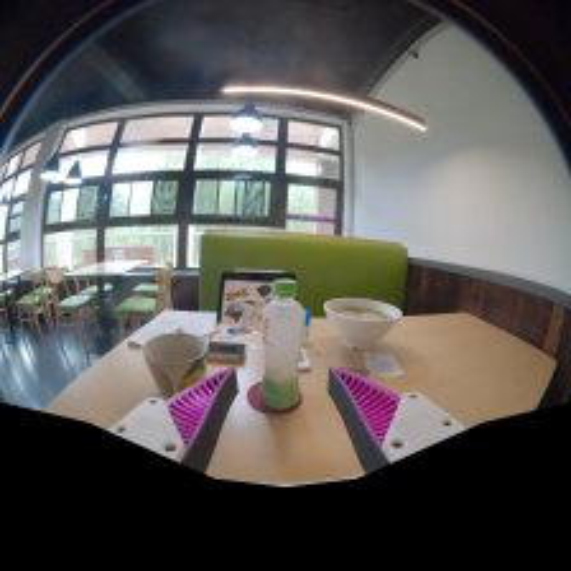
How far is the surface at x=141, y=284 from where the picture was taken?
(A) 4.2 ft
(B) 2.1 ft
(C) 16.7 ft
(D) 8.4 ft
D
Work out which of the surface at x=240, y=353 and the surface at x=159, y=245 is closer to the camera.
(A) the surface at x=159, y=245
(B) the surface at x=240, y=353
B
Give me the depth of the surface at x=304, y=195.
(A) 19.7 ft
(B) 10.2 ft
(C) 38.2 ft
B
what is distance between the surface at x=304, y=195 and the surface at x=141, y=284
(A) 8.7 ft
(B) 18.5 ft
A
